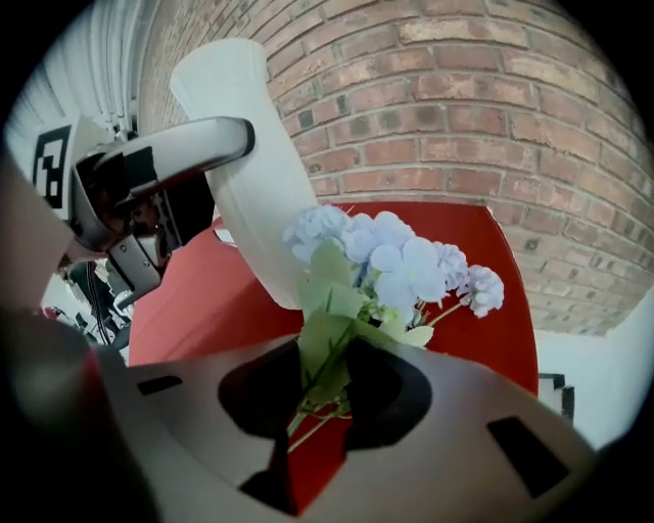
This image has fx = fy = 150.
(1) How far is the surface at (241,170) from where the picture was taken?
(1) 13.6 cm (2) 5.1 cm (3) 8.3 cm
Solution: 3
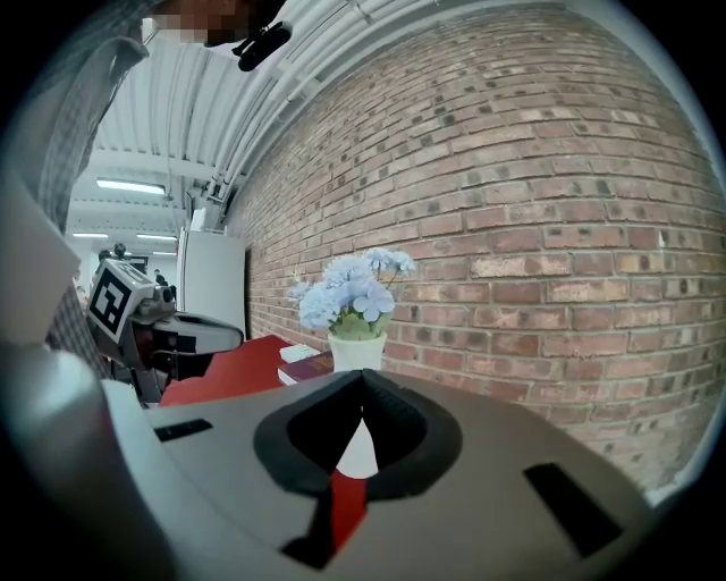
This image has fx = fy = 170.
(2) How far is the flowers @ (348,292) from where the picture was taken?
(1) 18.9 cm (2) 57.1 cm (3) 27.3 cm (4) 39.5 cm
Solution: 1
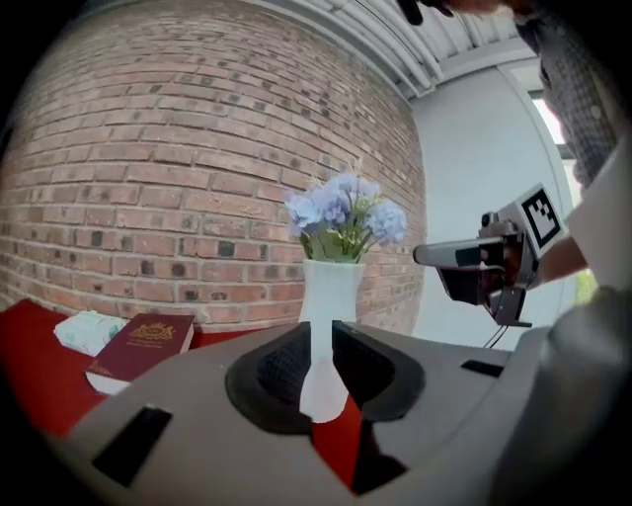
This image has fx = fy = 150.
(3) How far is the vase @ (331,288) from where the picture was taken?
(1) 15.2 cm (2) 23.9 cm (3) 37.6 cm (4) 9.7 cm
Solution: 1
